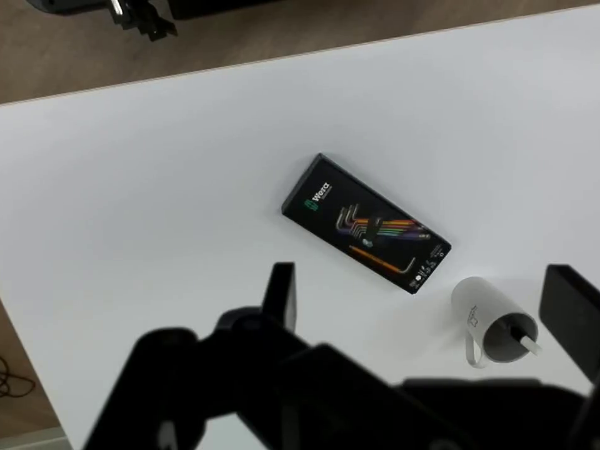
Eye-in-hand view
sensor-to-light-grey mug at column 482, row 304 distance	0.655 metres
the spot at column 470, row 260 to the spot at column 170, row 241 straight line	0.463 metres
viewer distance to the spot at column 470, row 260	0.721 metres
measured depth of the spot at column 492, row 371	0.803 metres
camera range to the spot at column 26, row 106	0.593 metres
the spot at column 448, row 264 distance from viewpoint	0.719 metres
camera range to the spot at column 32, row 268	0.665 metres
